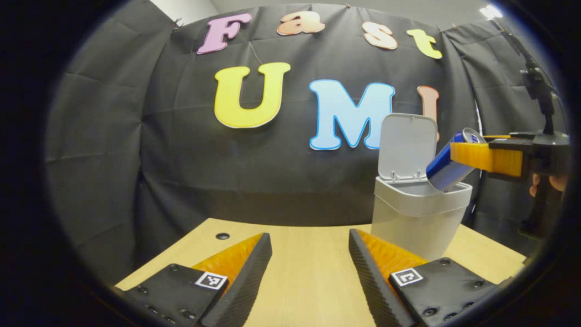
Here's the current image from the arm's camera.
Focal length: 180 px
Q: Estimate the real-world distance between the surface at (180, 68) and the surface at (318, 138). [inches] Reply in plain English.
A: Taking depth into account, the surface at (180, 68) and the surface at (318, 138) are 37.0 inches apart.
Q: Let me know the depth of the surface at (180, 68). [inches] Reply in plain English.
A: The depth of the surface at (180, 68) is 29.6 inches.
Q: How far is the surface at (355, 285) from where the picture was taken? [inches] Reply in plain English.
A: The surface at (355, 285) sits 13.6 inches from the camera.
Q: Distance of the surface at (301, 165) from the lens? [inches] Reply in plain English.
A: In camera coordinates, the surface at (301, 165) has a depth of 29.9 inches.
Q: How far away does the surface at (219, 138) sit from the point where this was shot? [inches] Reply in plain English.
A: From the look of it, the surface at (219, 138) is 30.2 inches from the camera.
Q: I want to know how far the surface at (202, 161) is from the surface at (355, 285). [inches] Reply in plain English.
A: From the surface at (202, 161) to the surface at (355, 285) it is 32.8 inches.
